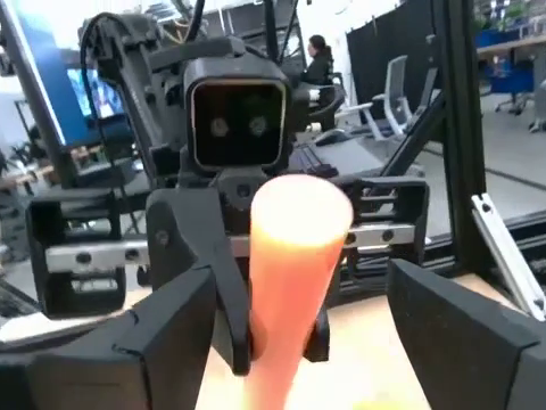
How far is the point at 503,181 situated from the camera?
2.94 metres

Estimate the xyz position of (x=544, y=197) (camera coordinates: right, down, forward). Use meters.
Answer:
(1.840, -0.050, 2.520)

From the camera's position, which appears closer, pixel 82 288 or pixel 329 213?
pixel 329 213

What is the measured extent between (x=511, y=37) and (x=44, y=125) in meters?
4.58

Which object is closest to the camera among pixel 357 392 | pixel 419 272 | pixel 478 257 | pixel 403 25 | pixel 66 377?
pixel 66 377

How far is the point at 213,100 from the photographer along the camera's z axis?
0.551 feet

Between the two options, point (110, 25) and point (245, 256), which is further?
point (110, 25)

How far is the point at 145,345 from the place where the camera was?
0.06 m

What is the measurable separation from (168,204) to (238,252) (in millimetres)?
40

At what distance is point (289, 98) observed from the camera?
0.576 ft

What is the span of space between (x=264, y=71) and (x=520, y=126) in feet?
16.93

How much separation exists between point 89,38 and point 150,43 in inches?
3.71

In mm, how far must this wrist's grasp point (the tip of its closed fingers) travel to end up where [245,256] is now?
64

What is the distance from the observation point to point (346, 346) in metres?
0.40

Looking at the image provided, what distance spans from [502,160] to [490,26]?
1.74m

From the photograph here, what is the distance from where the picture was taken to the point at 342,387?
35.0 centimetres

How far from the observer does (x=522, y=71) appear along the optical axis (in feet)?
13.02

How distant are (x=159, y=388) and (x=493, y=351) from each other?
5.9 cm

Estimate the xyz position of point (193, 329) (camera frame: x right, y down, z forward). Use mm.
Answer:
(-18, 28, 83)

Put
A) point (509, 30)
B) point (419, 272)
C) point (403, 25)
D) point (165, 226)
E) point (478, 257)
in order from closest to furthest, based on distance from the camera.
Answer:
point (419, 272) < point (165, 226) < point (478, 257) < point (403, 25) < point (509, 30)

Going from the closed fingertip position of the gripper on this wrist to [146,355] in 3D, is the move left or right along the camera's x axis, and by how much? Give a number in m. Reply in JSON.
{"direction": "left", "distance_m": 0.028}

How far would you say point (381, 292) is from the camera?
47.8 centimetres

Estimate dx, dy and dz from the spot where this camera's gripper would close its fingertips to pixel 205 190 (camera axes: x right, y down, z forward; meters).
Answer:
(-0.036, -0.026, 0.043)

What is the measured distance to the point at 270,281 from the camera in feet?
0.26

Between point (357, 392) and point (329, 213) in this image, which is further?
point (357, 392)

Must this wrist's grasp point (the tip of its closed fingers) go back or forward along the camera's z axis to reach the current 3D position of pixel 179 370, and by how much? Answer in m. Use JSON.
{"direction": "back", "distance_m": 0.035}

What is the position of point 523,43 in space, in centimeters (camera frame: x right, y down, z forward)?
(244.6, -157.2, 363.1)
